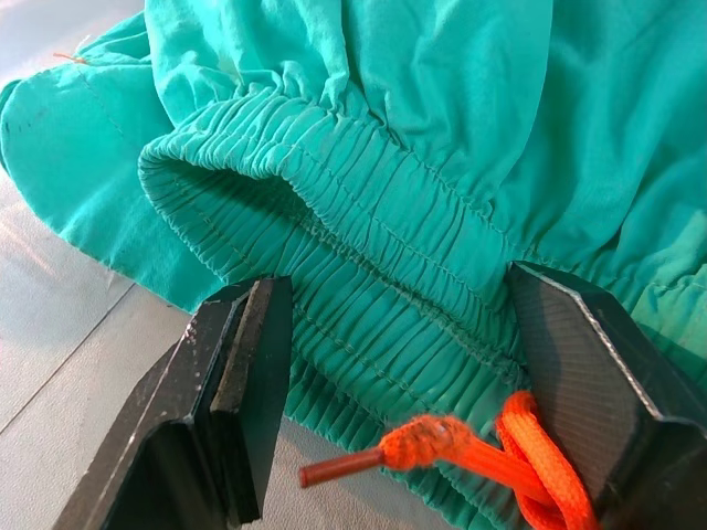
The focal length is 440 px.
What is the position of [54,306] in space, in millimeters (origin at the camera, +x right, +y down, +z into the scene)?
(-94, 14, 136)

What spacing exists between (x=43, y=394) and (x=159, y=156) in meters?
0.081

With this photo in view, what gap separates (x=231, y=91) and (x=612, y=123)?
0.086 m

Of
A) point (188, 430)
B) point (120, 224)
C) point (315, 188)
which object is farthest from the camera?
point (120, 224)

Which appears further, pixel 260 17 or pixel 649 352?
pixel 260 17

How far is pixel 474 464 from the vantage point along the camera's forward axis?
7.1 cm

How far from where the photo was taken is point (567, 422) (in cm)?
7.3

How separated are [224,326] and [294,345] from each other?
3.2 centimetres

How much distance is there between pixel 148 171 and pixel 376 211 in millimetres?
53

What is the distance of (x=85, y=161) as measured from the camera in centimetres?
11.6

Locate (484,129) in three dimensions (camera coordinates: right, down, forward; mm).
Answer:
(28, -29, 93)

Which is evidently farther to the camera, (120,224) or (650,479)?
(120,224)

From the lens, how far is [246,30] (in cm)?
10.0

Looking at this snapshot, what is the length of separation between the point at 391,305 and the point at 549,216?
0.138 ft

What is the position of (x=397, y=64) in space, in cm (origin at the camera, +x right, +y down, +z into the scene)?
(0.9, -4.2, 9.1)

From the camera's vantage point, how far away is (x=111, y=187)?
0.114 meters

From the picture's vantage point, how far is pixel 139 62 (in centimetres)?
12.5

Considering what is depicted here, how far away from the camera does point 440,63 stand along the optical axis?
91 millimetres

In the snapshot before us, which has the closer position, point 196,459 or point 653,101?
point 196,459

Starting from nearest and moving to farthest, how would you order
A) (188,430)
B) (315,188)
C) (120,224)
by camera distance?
(188,430)
(315,188)
(120,224)

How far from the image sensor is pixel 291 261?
101mm

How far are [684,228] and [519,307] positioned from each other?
40 mm

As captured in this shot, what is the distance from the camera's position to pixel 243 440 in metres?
0.061
